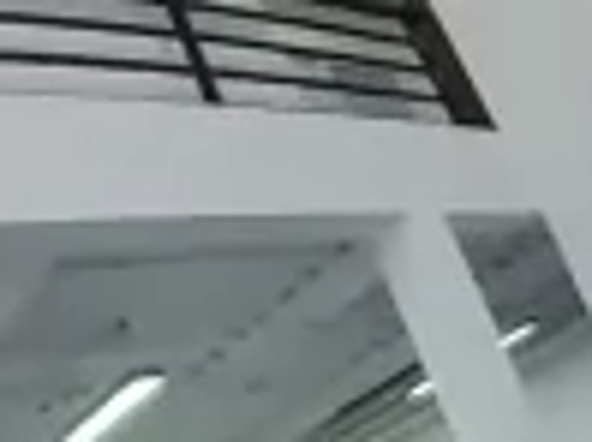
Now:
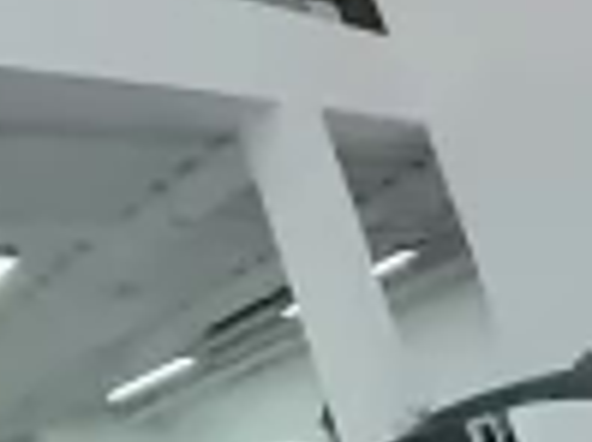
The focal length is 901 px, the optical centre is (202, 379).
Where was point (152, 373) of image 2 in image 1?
out of view
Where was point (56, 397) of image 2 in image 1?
out of view
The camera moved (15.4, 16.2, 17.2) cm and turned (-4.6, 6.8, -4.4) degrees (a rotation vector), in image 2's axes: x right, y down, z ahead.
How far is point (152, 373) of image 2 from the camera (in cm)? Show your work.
Match in image 1: out of view, so can't triangulate
Depth by eye: about 634.5 cm
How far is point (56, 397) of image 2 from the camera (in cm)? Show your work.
Match in image 1: out of view, so can't triangulate
Depth by eye: about 652.7 cm
